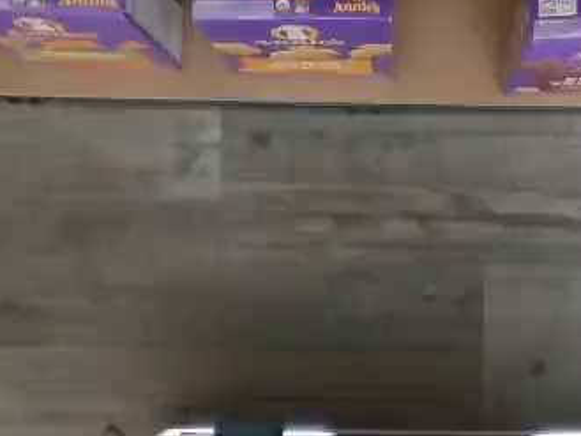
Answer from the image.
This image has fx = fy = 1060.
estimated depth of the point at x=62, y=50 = 35 inches
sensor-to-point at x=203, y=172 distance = 40 inches
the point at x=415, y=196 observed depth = 39 inches
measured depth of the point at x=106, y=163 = 40 inches
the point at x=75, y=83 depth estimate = 38 inches
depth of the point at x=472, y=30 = 36 inches
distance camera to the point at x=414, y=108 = 39 inches
